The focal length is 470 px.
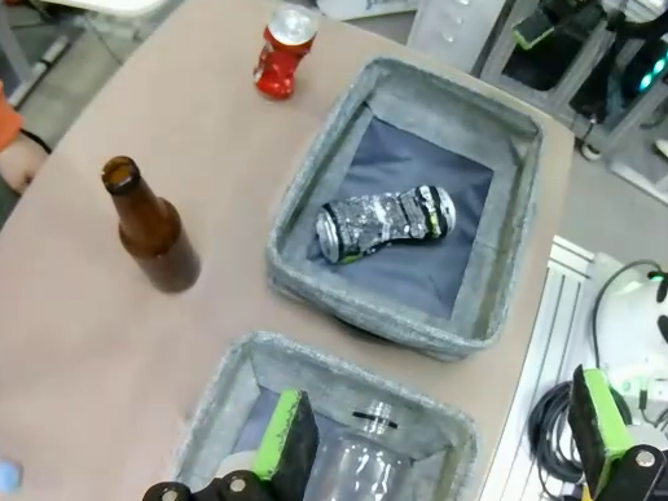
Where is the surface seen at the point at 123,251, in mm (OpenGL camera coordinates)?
(-227, 0, -473)

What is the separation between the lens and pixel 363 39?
1.895 feet

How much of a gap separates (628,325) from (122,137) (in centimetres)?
69.0

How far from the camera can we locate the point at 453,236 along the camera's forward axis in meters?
0.47

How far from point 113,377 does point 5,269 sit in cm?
20.4

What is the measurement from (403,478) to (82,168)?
494 mm

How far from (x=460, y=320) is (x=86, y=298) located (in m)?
0.39

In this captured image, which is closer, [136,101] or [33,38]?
[136,101]

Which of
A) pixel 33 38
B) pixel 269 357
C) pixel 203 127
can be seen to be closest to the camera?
pixel 269 357

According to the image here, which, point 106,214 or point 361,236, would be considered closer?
point 361,236

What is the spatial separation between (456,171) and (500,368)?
0.709ft

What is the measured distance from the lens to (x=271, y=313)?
0.45 m

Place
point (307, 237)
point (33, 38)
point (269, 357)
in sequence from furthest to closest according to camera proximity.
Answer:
point (33, 38) > point (307, 237) > point (269, 357)

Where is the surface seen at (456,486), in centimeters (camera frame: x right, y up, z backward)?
(9.5, -18.6, -33.0)

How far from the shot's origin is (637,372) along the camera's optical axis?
0.52 m

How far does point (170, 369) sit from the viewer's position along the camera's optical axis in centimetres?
42.9

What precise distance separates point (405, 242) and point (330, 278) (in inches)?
3.20

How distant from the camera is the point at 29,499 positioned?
0.37m

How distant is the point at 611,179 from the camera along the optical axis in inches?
53.46

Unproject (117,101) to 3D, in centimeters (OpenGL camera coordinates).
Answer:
(-28.3, 19.4, -54.7)

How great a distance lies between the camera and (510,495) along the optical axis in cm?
48.1

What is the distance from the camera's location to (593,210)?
4.308 feet

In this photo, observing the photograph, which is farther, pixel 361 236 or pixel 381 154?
pixel 381 154
